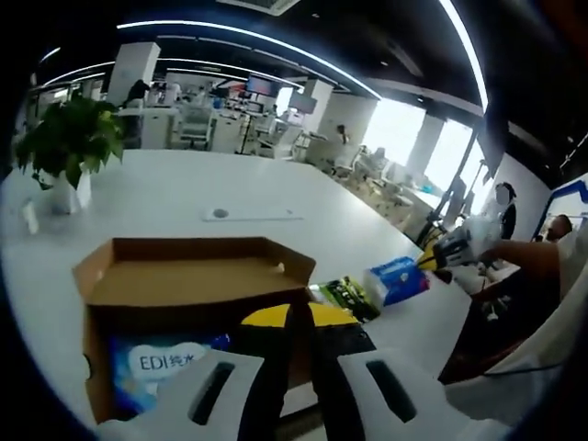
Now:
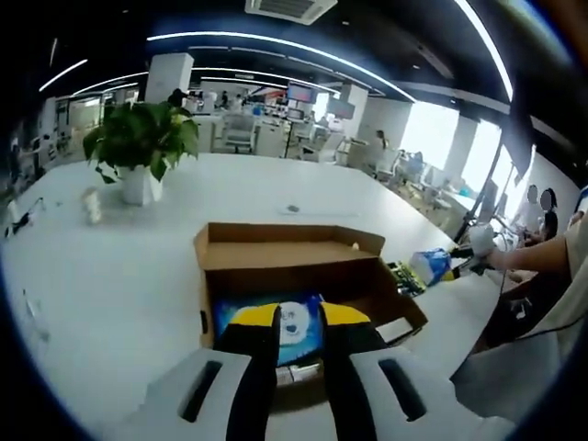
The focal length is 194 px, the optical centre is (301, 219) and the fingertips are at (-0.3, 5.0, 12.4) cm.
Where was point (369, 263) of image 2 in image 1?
[293, 294]
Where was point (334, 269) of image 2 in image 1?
[245, 304]
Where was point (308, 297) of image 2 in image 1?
[211, 337]
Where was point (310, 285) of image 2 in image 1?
[216, 322]
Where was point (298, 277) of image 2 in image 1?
[205, 310]
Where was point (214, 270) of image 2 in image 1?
[97, 305]
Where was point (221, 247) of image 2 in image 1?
[126, 268]
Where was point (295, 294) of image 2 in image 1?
[197, 333]
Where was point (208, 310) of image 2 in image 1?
[95, 351]
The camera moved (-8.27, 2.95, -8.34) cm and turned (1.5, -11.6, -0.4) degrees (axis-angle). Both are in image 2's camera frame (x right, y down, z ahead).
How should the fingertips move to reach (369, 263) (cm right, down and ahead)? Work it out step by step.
Match in image 1: (293, 294)
Lens distortion: small
Without the rotation = (293, 294) rotated by (-1.5, 11.6, 0.4) degrees = (332, 301)
Shift in y = 301 - 263 = 38 px
Pixels from centre = 301 - 219 = 82 px
Depth = (focal length · move down - pixels from centre · move ahead) / shift = (194 · 2.95 - 82 · (-8.34)) / 38 = (572.3 - (-683.88)) / 38 = 1256.18 / 38 = 33.1 cm
Right of the camera ≈ 12.5 cm
Down from the camera ≈ 8.0 cm
Offset = (right, down, depth) - fingertips = (12.5, 8.0, 33.1) - (-0.3, 5.0, 12.4) = (12.8, 3.0, 20.7) cm
Between the fingers? no
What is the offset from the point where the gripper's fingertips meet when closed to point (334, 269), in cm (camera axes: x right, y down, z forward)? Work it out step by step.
Match in image 1: (245, 304)
Lens distortion: too large to triangulate
Estimated depth ≈ 30.0 cm
Right of the camera ≈ 5.4 cm
Down from the camera ≈ 8.1 cm
Offset = (right, down, depth) - fingertips = (5.4, 8.1, 30.0) - (-0.3, 5.0, 12.4) = (5.7, 3.1, 17.6) cm
Between the fingers? no
